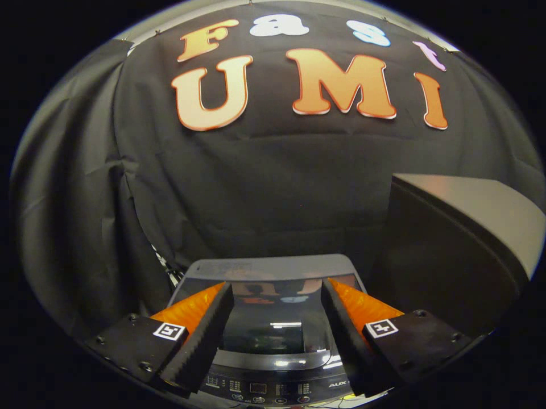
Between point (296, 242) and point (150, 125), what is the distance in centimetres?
83.2

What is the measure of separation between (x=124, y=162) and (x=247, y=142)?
54.0cm

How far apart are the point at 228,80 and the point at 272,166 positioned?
0.41 m

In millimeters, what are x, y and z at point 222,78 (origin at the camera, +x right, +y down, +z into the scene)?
(-186, -530, 508)

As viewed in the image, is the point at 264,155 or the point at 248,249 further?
the point at 248,249

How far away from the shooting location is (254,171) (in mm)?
625

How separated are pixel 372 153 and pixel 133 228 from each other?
98.8 cm

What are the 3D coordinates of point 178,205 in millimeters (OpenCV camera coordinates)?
(-397, 1, 712)

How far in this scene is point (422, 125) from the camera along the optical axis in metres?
0.48

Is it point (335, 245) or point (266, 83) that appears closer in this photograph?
point (266, 83)

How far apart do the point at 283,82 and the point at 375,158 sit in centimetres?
43.5

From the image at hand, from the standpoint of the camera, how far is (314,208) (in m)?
0.65

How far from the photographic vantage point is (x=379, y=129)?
52.2 centimetres

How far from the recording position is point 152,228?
68.9 centimetres

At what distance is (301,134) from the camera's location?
566 mm

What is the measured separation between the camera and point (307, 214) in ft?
2.16

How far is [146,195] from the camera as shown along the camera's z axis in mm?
658

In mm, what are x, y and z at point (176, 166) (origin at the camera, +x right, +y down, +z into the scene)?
(-377, -175, 648)

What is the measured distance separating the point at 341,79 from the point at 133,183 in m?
0.91

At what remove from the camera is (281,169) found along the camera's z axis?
614 millimetres
